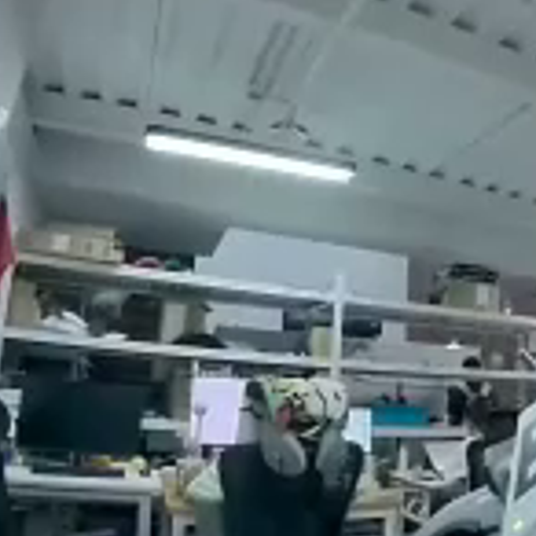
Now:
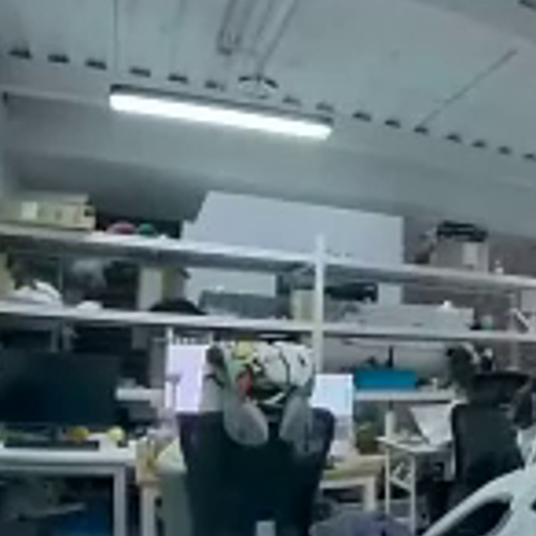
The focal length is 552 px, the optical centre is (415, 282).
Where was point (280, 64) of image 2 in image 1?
[308, 110]
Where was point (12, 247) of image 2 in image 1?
[41, 277]
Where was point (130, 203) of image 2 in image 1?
[157, 239]
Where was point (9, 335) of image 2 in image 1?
[32, 363]
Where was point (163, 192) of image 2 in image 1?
[190, 229]
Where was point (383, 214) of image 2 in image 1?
[394, 255]
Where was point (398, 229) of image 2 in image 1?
[404, 269]
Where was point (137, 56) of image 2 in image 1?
[169, 97]
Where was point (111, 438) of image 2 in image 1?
[134, 467]
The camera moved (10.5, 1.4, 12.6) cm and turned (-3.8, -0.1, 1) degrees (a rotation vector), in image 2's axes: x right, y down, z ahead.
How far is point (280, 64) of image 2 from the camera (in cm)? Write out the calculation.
Match in image 1: (308, 110)
Lens distortion: too large to triangulate
Depth ≈ 308.1 cm
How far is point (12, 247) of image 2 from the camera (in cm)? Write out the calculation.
Match in image 1: (41, 277)
Lens distortion: too large to triangulate
Depth ≈ 274.3 cm
